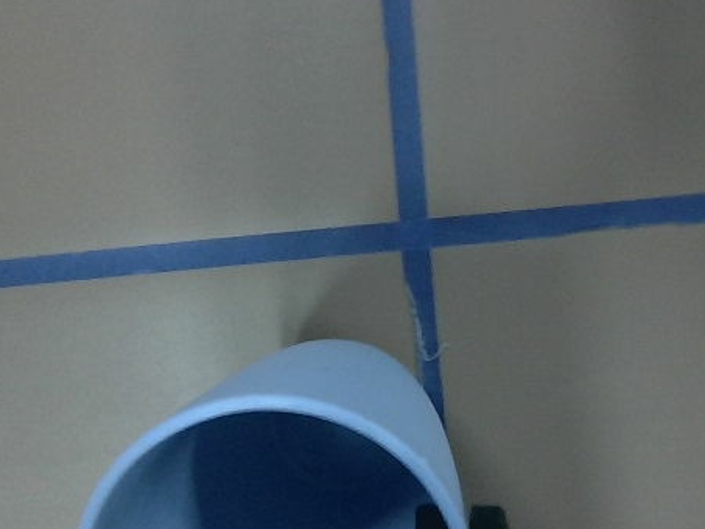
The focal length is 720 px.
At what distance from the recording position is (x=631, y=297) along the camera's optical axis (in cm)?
24.0

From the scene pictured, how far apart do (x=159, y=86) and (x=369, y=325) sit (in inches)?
4.27

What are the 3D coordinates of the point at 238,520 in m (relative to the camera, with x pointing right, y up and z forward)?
(-0.032, -0.073, 0.206)

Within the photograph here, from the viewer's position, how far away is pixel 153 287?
0.855 feet

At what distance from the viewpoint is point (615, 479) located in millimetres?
246

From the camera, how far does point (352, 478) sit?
0.804 ft

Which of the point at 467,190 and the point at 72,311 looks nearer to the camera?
the point at 467,190

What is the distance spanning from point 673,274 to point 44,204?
0.718 ft

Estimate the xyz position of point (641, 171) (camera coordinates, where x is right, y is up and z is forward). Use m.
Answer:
(0.096, 0.031, 0.236)

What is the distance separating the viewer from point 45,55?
0.257 meters

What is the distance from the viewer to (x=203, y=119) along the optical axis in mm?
252

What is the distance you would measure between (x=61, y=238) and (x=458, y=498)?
0.177m

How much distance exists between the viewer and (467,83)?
0.787 feet

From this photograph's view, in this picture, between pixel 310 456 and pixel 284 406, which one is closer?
pixel 284 406

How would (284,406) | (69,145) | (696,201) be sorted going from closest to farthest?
1. (284,406)
2. (696,201)
3. (69,145)

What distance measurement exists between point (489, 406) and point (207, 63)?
0.500 feet

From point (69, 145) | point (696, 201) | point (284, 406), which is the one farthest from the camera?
point (69, 145)

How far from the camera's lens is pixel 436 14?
0.239 metres

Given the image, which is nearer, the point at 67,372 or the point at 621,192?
the point at 621,192

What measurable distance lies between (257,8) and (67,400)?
15.4 cm

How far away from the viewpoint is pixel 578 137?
9.34 inches

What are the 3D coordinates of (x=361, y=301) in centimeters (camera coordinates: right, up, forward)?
(0.3, -1.3, 25.2)

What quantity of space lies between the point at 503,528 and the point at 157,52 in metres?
0.192
